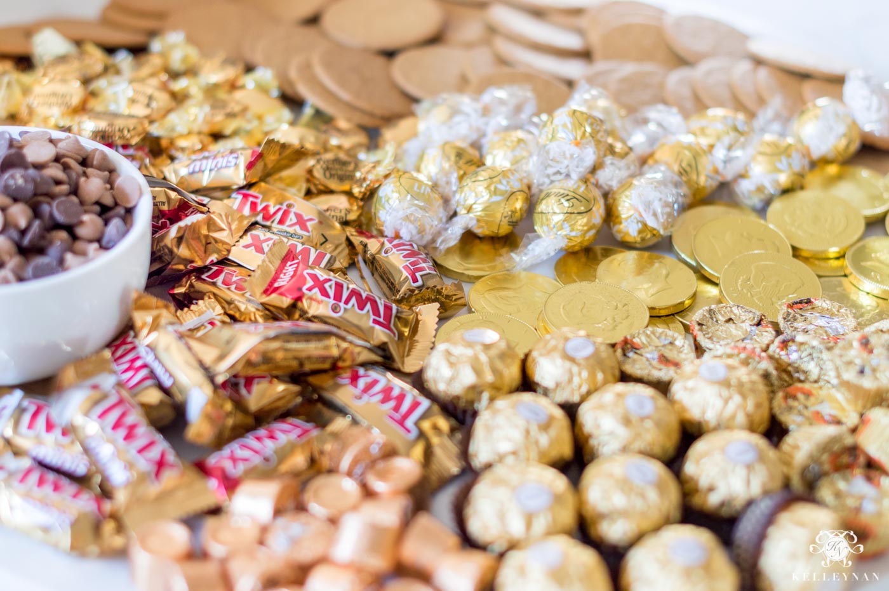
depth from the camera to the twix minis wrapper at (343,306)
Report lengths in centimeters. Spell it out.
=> Thirty-five centimetres.
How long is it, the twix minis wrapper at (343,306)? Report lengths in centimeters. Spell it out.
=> Six centimetres.
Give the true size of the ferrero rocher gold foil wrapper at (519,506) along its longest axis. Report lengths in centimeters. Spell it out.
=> Three centimetres.
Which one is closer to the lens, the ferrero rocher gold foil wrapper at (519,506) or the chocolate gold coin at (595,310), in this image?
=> The ferrero rocher gold foil wrapper.
